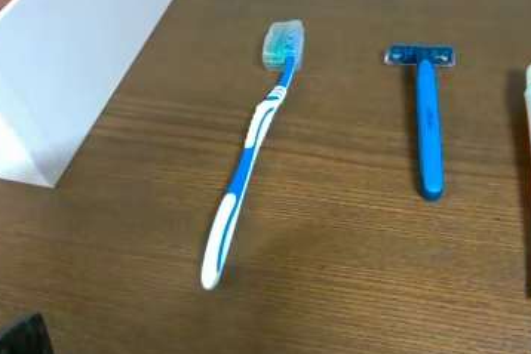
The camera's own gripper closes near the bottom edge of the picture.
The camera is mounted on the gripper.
the toothbrush located at (284,34) distance from lens ... 32.4 centimetres
the blue razor located at (426,57) distance from lens ... 30.6 centimetres
the blue razor located at (426,57) lateral offset relative to the gripper ... Right 9.0 centimetres
